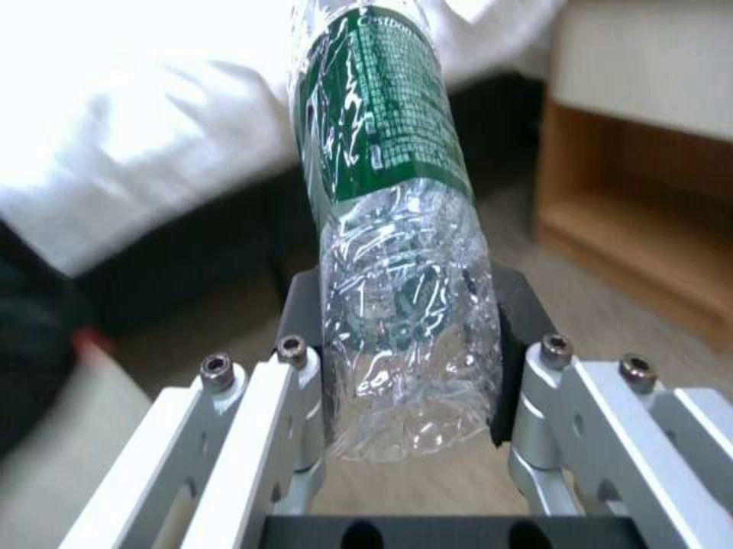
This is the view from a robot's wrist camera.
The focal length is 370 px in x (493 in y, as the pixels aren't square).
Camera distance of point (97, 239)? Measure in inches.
around 19.3 in
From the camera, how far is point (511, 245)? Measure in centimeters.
around 96.1 cm
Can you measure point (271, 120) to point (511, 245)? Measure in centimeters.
around 67.2 cm
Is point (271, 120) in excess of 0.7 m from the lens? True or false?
false
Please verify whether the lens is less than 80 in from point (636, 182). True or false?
true
